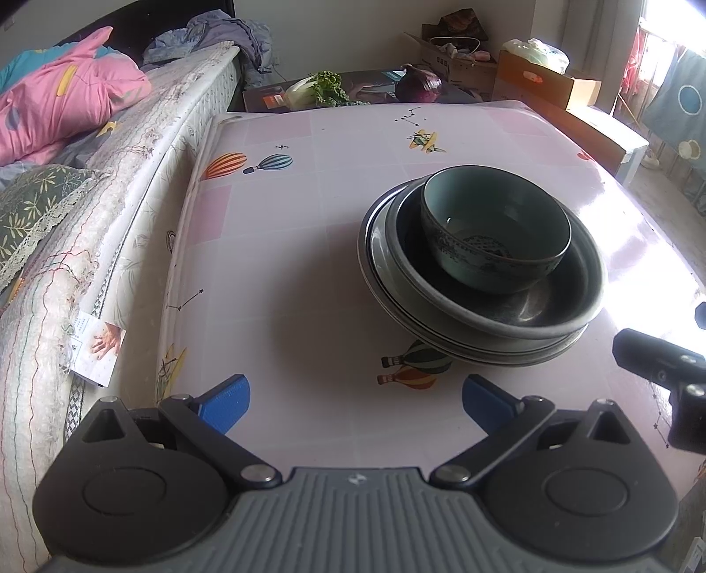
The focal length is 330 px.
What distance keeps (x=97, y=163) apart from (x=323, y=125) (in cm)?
36.3

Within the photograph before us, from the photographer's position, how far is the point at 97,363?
22.2 centimetres

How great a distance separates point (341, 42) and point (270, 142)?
1.55 m

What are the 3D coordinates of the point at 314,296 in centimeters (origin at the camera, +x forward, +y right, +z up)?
(26.1, -3.3, 0.4)

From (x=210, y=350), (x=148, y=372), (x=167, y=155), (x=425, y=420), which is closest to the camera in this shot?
(x=425, y=420)

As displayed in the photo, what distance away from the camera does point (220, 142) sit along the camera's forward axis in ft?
1.45

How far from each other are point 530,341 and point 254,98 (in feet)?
2.69

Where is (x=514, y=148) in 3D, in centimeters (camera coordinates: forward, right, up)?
(41.8, 24.0, 23.3)

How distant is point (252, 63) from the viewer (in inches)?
45.92

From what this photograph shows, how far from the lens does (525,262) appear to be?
0.591 ft

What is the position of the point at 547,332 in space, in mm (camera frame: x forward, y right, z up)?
(166, 110, -17)

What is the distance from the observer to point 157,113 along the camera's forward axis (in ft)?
1.50

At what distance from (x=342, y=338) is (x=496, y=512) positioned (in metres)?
0.20

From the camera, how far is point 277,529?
0.04 metres

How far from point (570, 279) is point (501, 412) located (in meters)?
0.17

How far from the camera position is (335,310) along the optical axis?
0.25 m

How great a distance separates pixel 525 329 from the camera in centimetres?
16.8

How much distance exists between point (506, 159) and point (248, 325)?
15.50 inches

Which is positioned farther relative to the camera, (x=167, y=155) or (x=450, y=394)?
(x=167, y=155)

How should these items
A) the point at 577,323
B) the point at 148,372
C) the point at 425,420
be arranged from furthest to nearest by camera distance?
the point at 148,372 > the point at 425,420 > the point at 577,323

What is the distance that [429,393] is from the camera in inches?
8.42

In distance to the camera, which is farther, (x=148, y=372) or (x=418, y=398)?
(x=148, y=372)

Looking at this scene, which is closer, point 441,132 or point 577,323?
point 577,323
